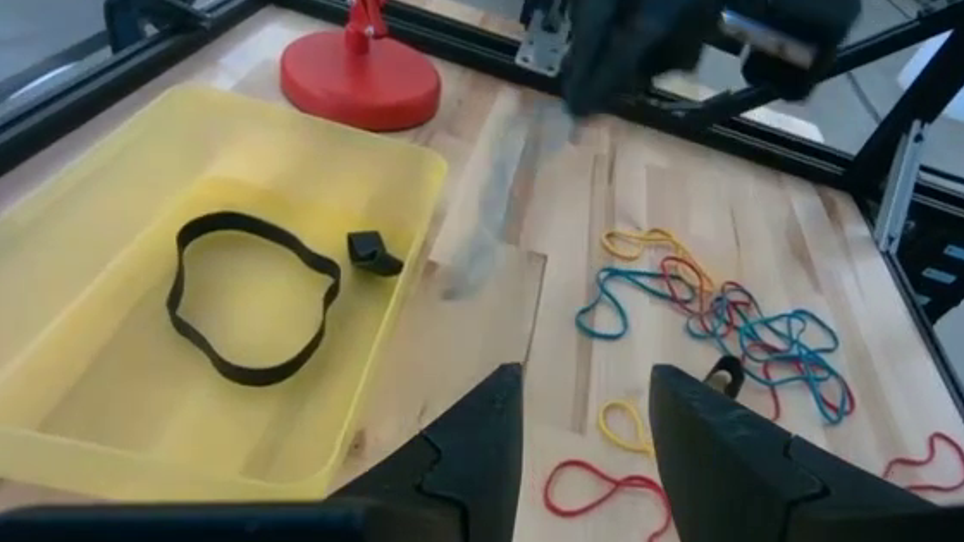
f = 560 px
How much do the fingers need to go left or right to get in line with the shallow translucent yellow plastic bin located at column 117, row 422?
Left: 22.0 centimeters
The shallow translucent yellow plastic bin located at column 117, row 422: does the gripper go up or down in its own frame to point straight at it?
Down
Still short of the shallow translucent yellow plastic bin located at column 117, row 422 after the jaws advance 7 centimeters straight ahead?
Yes
